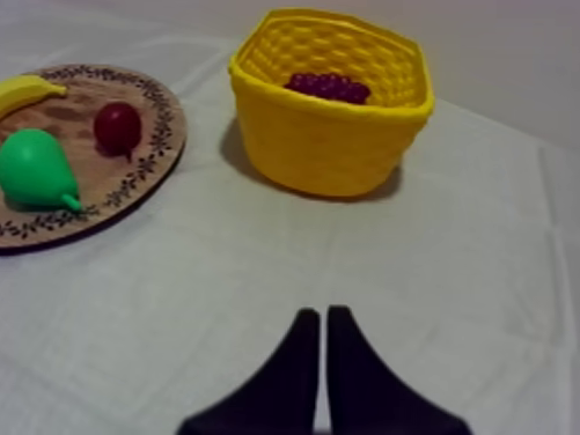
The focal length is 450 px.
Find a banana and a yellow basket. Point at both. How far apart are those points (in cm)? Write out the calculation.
Banana: at (16, 93), depth ≈ 39.0 cm
Yellow basket: at (327, 145), depth ≈ 36.0 cm
Difference in the image plane ≈ 35.7 cm
Depth difference = 39.0 - 36.0 = 3.0 cm
Straight-line distance = √(difference in the image plane² + depth difference²) = √(35.7² + 3.0²) = 35.8 cm
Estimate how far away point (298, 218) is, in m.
0.387
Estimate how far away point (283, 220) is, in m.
0.381
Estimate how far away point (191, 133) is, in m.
0.438
